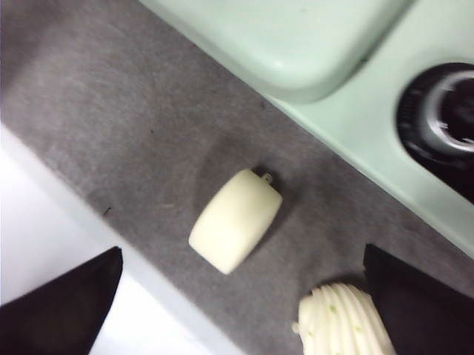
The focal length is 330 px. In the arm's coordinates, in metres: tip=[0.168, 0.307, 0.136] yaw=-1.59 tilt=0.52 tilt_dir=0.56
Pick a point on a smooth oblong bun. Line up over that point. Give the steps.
Smooth oblong bun: pixel (235, 219)
Spot straight below the gripper: (290, 230)
Gap right in the picture ≈ -0.025 m
Gap up in the picture ≈ 0.009 m
Picture right, in the arm's axes = (cos(yaw), sin(yaw)) = (cos(-1.59), sin(-1.59)) = (-0.019, -1.000)
Picture up, in the arm's axes = (-sin(yaw), cos(yaw)) = (1.000, -0.019)
Move = gap right × picture right + gap up × picture up = -0.025 × (-0.019, -1.000) + 0.009 × (1.000, -0.019) = (0.009, 0.025) m
Goal = tip + move = (0.168, 0.307) + (0.009, 0.025) = (0.177, 0.332) m
Distance to move = √(0.009² + 0.025²) = 0.027 m
Lined up before moving (within 0.02 m)? 0.027 ≥ 0.02, so no
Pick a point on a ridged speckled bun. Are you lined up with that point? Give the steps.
Ridged speckled bun: pixel (342, 321)
Spot straight below the gripper: (290, 230)
Gap right in the picture ≈ 0.034 m
Gap up in the picture ≈ -0.047 m
Picture right, in the arm's axes = (cos(yaw), sin(yaw)) = (cos(-1.59), sin(-1.59)) = (-0.019, -1.000)
Picture up, in the arm's axes = (-sin(yaw), cos(yaw)) = (1.000, -0.019)
Move = gap right × picture right + gap up × picture up = 0.034 × (-0.019, -1.000) + (-0.047) × (1.000, -0.019) = (-0.048, -0.033) m
Goal = tip + move = (0.168, 0.307) + (-0.048, -0.033) = (0.120, 0.274) m
Distance to move = √((-0.048)² + (-0.033)²) = 0.058 m
Lined up (within 0.02 m)? 0.058 ≥ 0.02, so no
